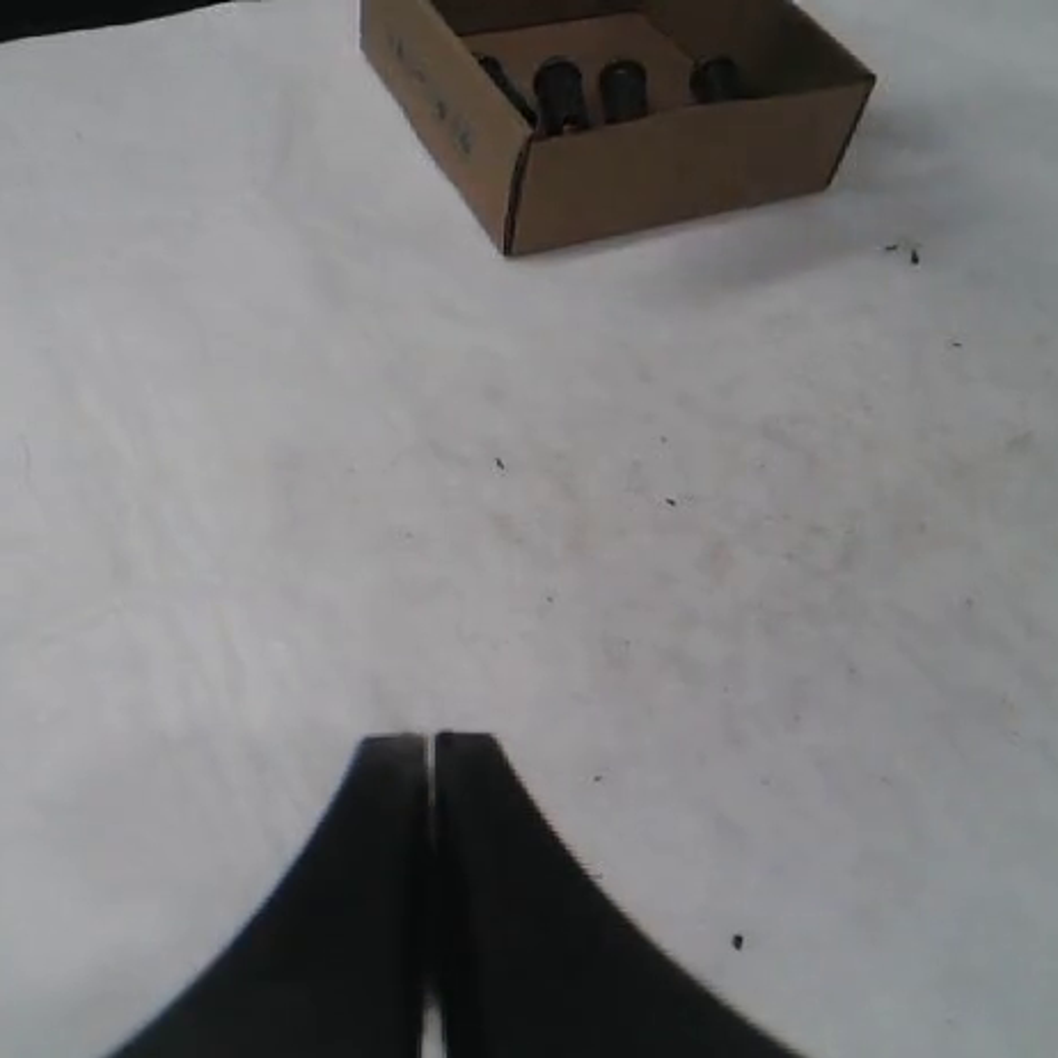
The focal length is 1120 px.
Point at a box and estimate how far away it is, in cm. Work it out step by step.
Position in the image: (669, 172)
Edges: (413, 128), (855, 128)
Span in pixels = 855 - 413 = 442 px
Physical span ≈ 17.5 cm
Depth = focal length * physical span / span in pixels = 1120 * 17.5 / 442 = 44.3 cm
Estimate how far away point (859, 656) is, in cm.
32.8
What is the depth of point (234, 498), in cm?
34.5
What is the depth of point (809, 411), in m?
0.39
